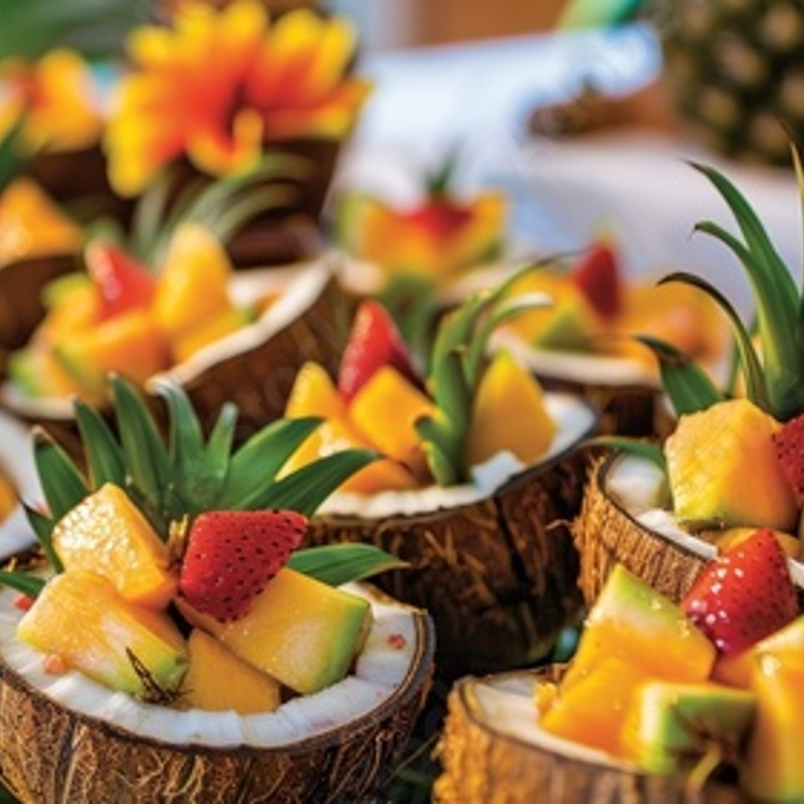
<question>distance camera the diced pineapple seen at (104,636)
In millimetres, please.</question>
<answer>Roughly 563 mm.</answer>
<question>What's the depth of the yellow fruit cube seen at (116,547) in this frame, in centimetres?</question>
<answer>57.8 cm, roughly.</answer>
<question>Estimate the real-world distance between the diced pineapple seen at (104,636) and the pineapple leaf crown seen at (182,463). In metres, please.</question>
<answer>Best guess: 0.061 m.</answer>
